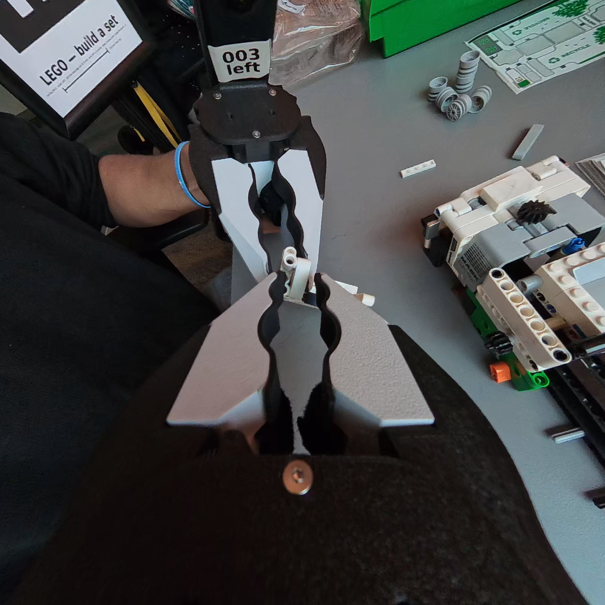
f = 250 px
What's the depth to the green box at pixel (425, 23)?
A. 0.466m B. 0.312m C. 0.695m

B

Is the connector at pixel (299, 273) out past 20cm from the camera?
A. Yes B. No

B

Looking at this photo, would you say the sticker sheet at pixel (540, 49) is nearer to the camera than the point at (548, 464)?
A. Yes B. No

B

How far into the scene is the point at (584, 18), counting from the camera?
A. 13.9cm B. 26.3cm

B

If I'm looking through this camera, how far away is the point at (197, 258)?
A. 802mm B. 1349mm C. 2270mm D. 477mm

B

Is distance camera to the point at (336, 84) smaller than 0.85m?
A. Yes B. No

A

